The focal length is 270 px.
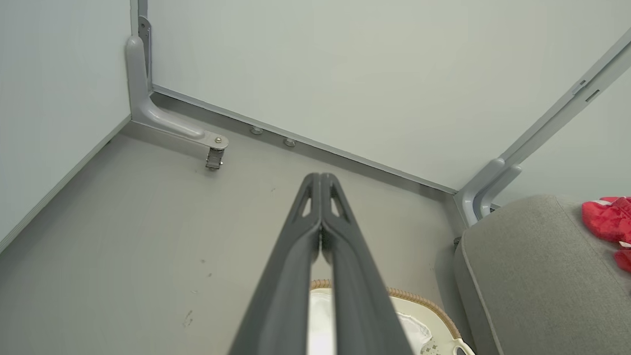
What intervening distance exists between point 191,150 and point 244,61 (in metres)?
0.251

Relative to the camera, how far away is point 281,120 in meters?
0.779

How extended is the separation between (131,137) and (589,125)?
3.614 ft

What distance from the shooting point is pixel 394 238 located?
0.675m

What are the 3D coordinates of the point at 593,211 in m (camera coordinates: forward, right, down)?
(0.437, 0.459, 0.056)

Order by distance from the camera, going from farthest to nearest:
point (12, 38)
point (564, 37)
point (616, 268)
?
point (564, 37)
point (616, 268)
point (12, 38)

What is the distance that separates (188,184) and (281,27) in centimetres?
39.6

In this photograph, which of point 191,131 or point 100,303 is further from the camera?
point 191,131

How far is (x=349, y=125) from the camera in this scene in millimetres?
768

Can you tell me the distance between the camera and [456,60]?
63.0cm

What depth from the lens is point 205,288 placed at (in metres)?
0.442

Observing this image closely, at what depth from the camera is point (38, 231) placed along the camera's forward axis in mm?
399

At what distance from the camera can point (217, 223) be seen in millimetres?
527

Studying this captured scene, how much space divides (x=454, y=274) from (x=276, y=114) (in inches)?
24.20

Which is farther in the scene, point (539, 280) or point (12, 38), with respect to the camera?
point (539, 280)

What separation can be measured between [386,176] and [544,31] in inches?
19.34

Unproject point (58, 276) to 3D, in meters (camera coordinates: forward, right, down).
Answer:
(0.374, -0.372, 0.142)

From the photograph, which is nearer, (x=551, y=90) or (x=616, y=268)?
(x=616, y=268)

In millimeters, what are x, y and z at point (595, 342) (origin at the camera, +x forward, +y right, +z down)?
(353, 391, 230)

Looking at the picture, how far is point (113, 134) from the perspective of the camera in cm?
56.5

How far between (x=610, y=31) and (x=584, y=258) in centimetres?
50.4

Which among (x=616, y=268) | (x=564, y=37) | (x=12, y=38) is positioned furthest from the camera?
(x=564, y=37)

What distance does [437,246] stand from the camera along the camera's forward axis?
0.714 meters
